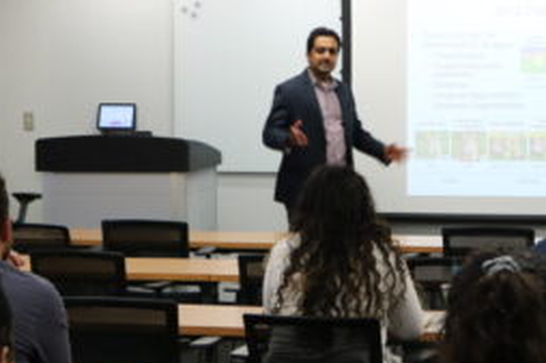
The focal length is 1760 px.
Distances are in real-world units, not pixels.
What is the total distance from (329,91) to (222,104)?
2887 millimetres

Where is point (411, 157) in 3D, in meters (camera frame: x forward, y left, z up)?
(13.22, -1.04, 0.18)

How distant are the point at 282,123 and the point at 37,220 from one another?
4.02 m

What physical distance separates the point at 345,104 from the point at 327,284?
5.14m

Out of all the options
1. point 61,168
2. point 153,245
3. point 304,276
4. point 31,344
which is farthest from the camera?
point 61,168

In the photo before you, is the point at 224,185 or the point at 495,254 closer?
the point at 495,254

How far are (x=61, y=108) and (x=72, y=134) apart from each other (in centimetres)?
22

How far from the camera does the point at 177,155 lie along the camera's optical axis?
40.2ft

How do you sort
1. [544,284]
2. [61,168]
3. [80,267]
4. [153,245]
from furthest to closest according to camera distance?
[61,168]
[153,245]
[80,267]
[544,284]

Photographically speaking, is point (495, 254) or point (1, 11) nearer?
point (495, 254)

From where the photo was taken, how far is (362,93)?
13.3m

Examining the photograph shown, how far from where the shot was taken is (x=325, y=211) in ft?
19.1

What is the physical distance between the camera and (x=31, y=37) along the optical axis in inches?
563

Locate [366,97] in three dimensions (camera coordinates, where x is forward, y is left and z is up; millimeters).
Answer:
(13276, -704, 631)

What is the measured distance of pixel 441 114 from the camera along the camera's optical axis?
516 inches

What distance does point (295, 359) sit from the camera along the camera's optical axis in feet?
19.1

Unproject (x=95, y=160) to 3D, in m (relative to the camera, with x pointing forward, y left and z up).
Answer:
(12.46, 1.24, 0.15)

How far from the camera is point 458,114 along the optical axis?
13.1 metres

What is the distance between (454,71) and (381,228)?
7.26 meters

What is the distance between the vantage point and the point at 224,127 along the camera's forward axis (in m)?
13.7

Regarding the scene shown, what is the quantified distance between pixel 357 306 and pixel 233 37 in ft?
26.1

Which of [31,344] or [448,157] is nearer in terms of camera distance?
[31,344]

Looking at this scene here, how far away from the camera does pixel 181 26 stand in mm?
13817
